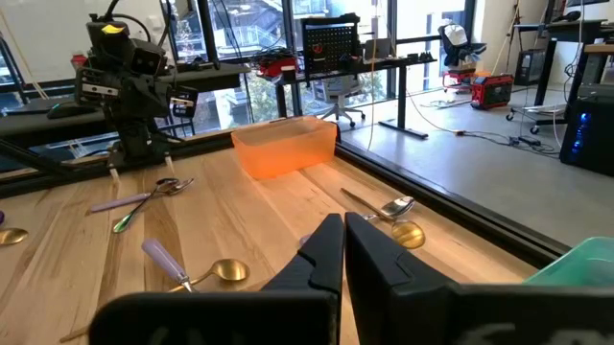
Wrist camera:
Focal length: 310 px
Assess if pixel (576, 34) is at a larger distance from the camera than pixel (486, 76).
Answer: Nope
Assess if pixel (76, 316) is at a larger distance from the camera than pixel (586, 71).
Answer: Nope
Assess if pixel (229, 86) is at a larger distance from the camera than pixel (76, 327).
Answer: Yep
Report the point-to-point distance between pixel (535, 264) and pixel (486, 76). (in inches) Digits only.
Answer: 169.8
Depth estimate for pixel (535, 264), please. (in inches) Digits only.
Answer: 12.5
